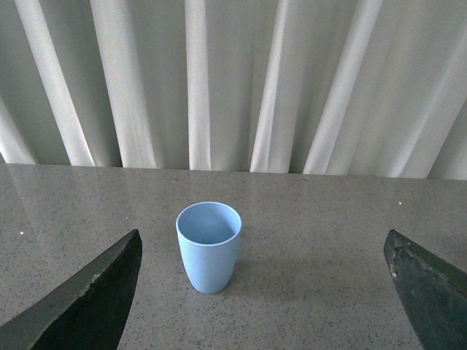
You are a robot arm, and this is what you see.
Query: Teleop here, how wide is the blue cup located at (209, 247) so I can set the jaws? Roughly is fine.
Result: 7cm
Query: Please estimate the real-world length of the blue cup located at (209, 247), taking its longest visible dimension. Roughly is fine.
Result: 12cm
